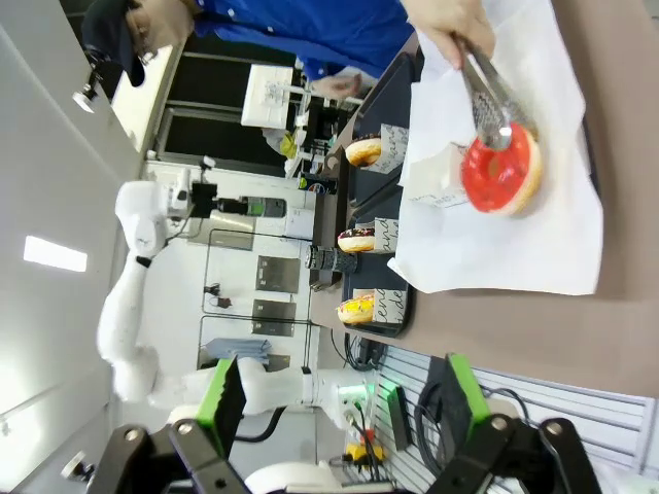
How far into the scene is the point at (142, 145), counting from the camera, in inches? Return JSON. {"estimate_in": 100.8}
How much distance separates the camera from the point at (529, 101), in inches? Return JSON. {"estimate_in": 11.9}
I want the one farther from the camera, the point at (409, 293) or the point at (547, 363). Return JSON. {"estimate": "point at (409, 293)"}
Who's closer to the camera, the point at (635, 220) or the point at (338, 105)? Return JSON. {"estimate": "point at (635, 220)"}
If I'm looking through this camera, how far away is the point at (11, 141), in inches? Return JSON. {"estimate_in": 52.0}
